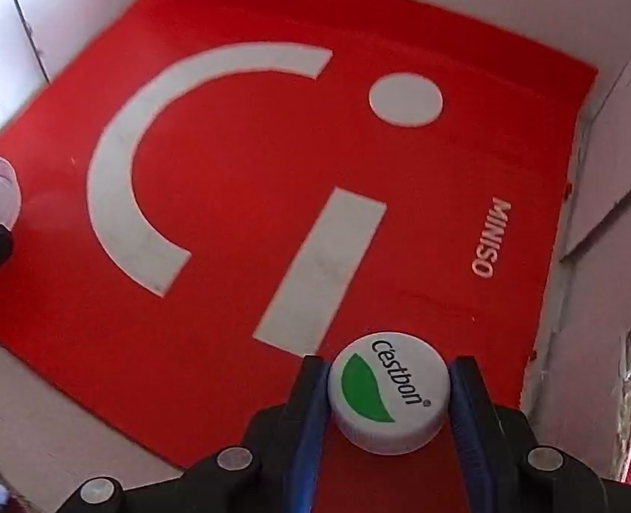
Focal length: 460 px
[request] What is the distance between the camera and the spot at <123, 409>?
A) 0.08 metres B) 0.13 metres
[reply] B)
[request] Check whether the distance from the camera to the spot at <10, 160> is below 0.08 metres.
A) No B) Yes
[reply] A)
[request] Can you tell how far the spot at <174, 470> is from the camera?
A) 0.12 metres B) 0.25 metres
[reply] A)
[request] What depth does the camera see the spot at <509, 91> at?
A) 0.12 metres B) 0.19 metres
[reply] B)
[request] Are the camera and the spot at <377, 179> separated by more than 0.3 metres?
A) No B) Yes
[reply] A)
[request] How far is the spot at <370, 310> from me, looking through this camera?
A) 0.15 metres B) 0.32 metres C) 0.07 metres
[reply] A)
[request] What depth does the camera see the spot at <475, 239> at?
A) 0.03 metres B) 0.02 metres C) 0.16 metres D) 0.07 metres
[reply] C)
